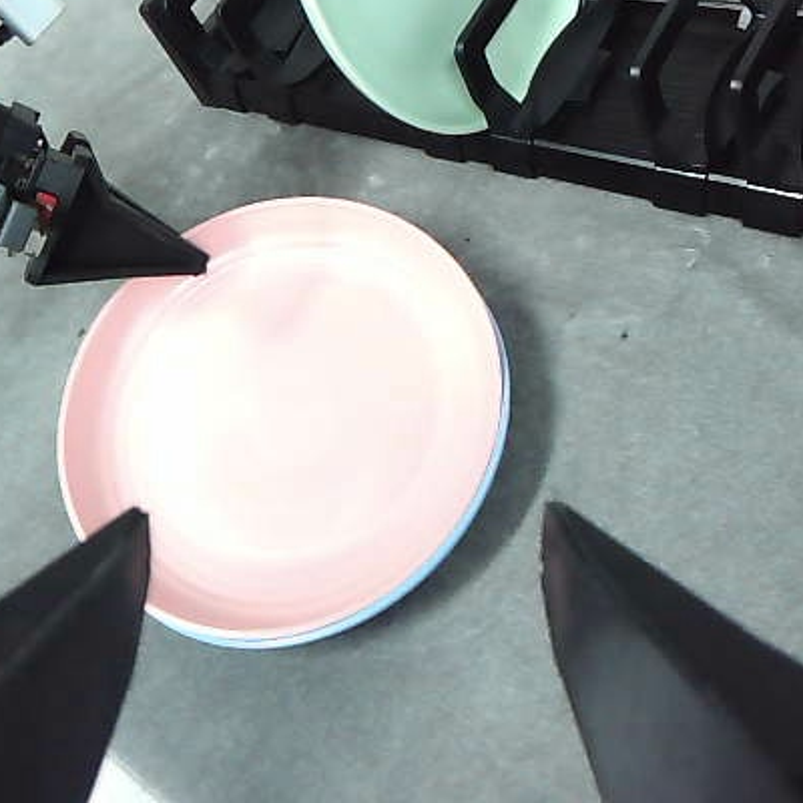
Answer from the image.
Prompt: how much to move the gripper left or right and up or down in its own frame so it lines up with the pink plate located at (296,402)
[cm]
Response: left by 2.2, down by 11.9

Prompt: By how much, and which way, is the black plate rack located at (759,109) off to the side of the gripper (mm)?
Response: right by 177

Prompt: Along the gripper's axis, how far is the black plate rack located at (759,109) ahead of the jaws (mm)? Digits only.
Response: 287

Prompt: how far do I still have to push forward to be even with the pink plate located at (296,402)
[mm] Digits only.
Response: 278

